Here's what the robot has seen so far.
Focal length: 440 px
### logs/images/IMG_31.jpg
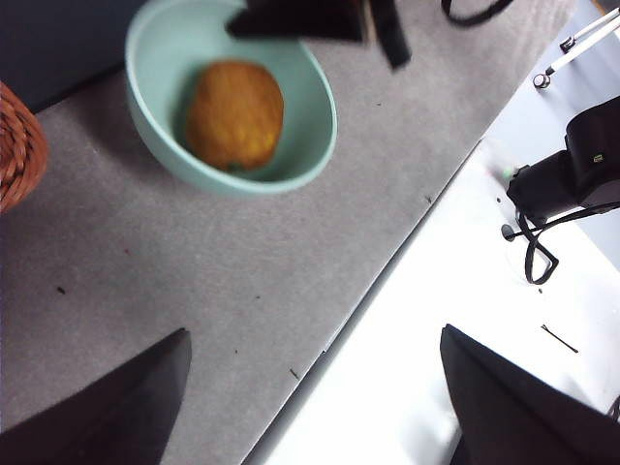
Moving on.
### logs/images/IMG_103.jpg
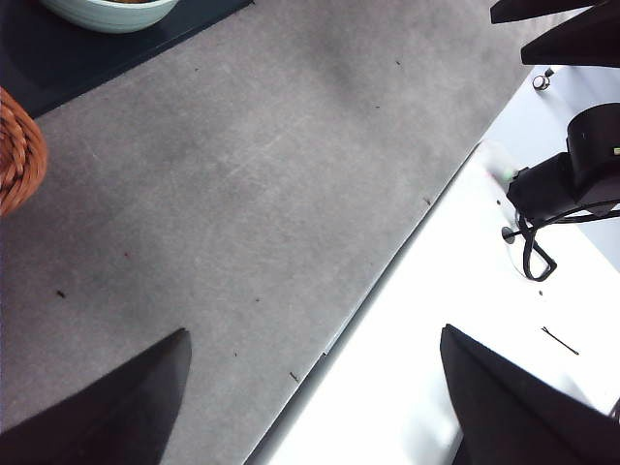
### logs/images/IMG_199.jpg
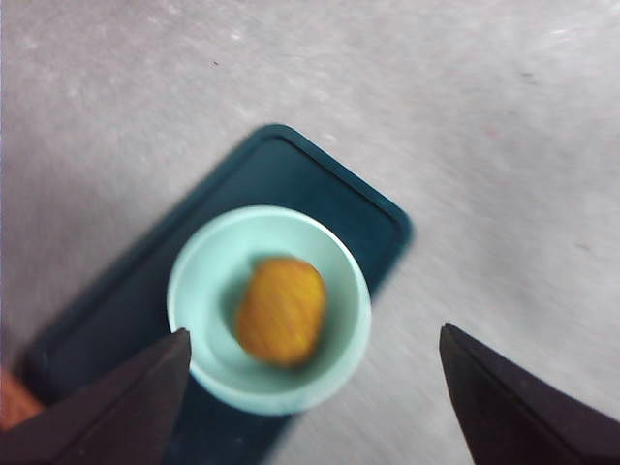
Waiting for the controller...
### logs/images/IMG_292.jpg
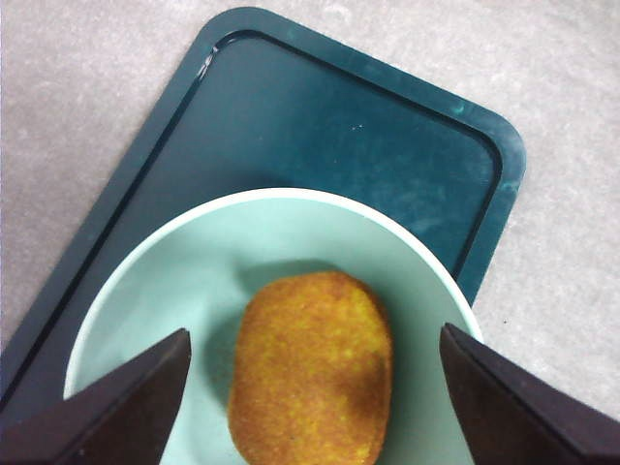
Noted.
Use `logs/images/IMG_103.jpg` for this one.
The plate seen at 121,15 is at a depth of 28.3 cm.
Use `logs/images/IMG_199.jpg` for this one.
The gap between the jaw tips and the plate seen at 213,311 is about 20.9 cm.
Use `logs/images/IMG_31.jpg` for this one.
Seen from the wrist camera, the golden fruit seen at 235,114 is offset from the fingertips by 5.2 cm left.
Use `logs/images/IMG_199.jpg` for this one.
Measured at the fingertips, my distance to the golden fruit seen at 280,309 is 16.8 cm.
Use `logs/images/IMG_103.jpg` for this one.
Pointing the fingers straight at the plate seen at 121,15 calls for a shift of 12.6 cm left and 10.2 cm up.
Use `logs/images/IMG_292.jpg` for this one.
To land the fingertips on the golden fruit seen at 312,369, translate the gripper 0.3 cm left, 2.0 cm down and 1.3 cm forward.
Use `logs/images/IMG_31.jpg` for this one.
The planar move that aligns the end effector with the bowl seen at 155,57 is 9.9 cm left and 7.7 cm up.
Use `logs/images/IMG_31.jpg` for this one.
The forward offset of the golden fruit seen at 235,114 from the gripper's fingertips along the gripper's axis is 17.7 cm.
